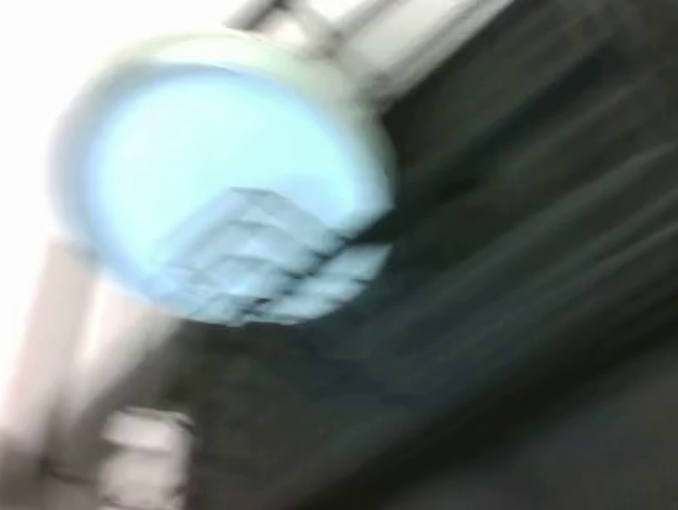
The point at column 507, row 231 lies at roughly 54.9 centimeters from the camera.
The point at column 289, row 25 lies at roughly 67.8 centimeters from the camera.
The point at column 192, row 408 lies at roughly 70.0 centimeters from the camera.
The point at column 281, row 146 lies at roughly 58.4 centimeters from the camera.
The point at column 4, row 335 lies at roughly 92.7 centimeters from the camera.
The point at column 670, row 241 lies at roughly 45.6 centimeters from the camera.
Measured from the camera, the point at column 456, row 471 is 50.4 centimeters away.
